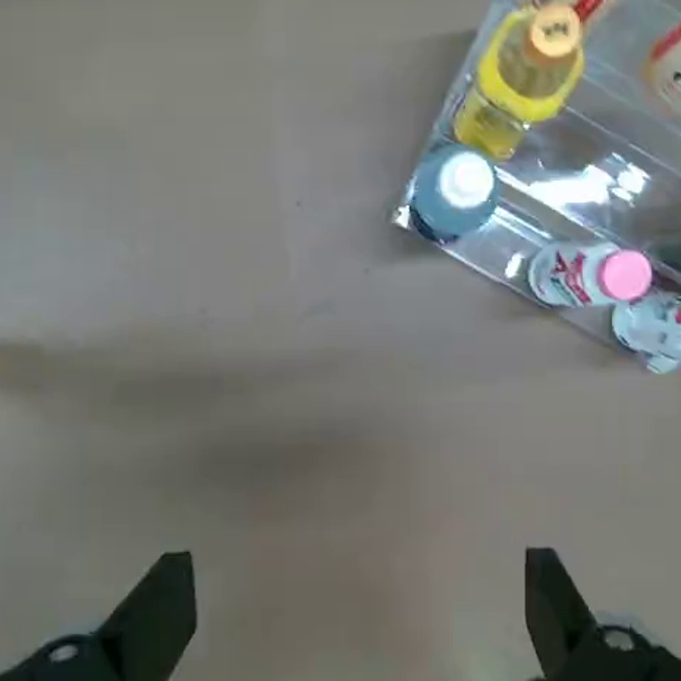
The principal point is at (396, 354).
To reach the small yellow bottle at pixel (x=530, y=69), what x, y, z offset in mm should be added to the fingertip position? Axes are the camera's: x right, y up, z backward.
(88, 224, -179)
